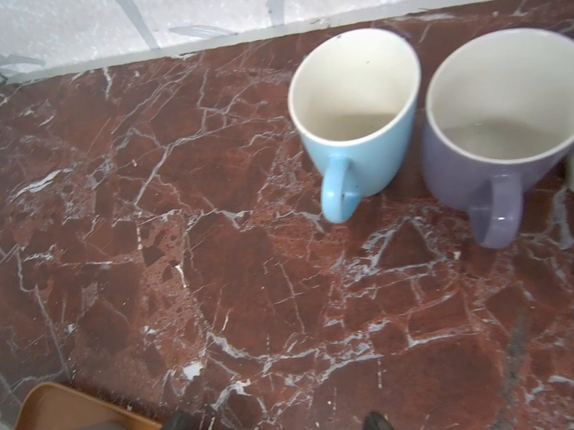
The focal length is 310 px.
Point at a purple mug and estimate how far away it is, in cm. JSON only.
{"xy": [459, 179], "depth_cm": 20.9}
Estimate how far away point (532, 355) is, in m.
0.217
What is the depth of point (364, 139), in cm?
19.3
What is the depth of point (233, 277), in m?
0.312
